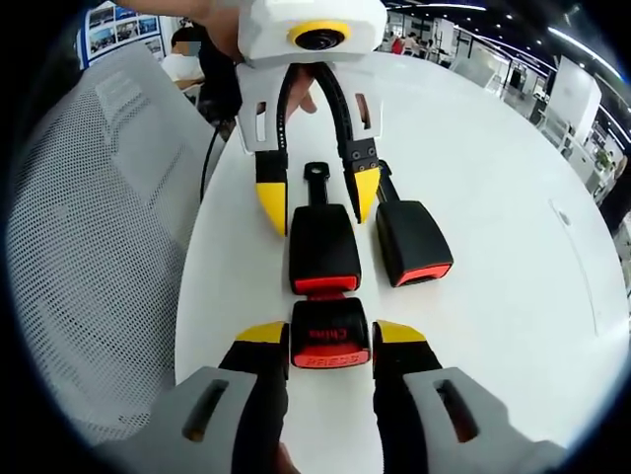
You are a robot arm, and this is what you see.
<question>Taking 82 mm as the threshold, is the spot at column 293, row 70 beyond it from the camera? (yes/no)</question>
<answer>Yes.</answer>
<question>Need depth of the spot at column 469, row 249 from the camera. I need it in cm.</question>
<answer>17.6</answer>
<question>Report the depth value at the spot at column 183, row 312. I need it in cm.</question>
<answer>14.4</answer>
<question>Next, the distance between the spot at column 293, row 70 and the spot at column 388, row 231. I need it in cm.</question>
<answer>14.1</answer>
